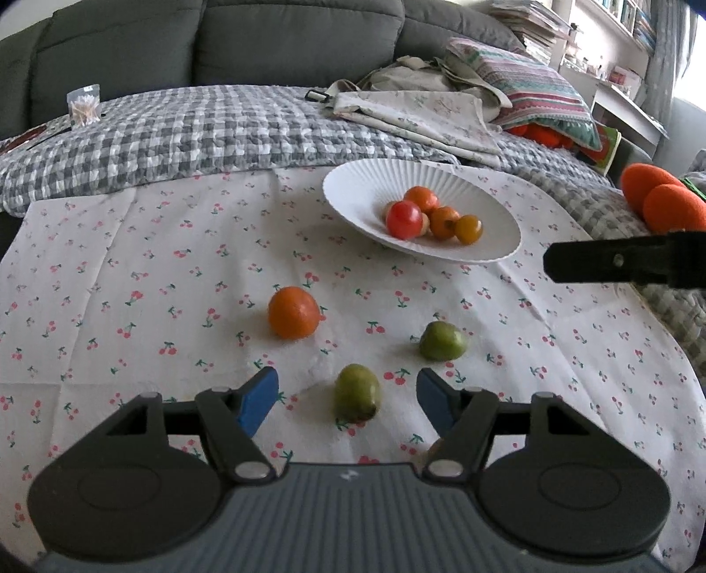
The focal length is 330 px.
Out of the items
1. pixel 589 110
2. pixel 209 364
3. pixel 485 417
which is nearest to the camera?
pixel 485 417

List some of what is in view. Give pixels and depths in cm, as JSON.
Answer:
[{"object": "small green oval fruit", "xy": [356, 392], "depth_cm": 18.0}]

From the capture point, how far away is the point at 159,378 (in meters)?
0.19

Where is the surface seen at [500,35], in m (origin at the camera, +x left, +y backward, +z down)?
(-0.550, -0.812, -0.948)

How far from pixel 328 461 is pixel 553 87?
2.959ft

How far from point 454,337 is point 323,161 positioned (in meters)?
0.32

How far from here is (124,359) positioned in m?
0.19

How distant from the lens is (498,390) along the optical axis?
0.21 meters

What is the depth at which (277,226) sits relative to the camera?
1.041 ft

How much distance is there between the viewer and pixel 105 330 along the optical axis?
204 millimetres

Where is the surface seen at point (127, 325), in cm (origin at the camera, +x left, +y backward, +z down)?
(17.2, -21.2, 2.3)

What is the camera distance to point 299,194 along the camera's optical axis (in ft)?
1.22

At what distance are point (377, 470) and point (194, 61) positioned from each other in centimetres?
102.7

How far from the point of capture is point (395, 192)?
379 millimetres

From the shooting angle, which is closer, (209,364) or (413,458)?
(413,458)

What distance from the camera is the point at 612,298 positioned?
304 mm

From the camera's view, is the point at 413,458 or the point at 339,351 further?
the point at 339,351

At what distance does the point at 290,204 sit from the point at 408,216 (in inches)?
5.37
